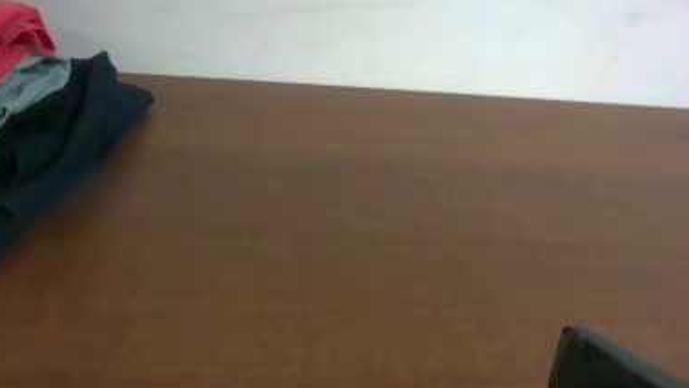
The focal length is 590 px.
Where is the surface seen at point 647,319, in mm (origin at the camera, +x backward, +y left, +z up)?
(-391, -183, -76)

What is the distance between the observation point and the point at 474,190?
19.31 inches

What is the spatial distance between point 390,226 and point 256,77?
267mm

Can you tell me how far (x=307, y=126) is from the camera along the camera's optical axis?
54.3cm

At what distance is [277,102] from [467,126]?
0.185 meters

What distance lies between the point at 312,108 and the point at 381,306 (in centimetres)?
26.6

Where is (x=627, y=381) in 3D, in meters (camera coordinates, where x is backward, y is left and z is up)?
(-0.083, -0.036, -0.024)

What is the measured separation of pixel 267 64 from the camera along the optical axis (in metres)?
0.609

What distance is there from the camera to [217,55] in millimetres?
596

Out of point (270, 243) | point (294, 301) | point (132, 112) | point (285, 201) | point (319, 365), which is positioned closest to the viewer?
point (319, 365)

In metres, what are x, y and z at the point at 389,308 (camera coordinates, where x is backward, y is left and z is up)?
(-0.361, -0.025, -0.067)

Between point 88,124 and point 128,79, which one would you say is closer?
point 88,124

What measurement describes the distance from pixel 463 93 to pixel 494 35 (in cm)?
6.8

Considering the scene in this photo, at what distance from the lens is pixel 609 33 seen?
64.2 cm

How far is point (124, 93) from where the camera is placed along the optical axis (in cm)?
48.7

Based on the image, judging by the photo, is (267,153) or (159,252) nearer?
(159,252)

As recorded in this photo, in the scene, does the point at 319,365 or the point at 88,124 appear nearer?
the point at 319,365

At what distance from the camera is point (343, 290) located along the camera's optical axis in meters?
0.368

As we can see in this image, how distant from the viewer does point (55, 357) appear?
0.953 ft

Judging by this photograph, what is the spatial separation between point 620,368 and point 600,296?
13.51 inches

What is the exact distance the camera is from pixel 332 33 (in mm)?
600

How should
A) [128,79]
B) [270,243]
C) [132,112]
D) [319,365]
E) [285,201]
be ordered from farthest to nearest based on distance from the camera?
1. [128,79]
2. [132,112]
3. [285,201]
4. [270,243]
5. [319,365]

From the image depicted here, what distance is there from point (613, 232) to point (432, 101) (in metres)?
0.230
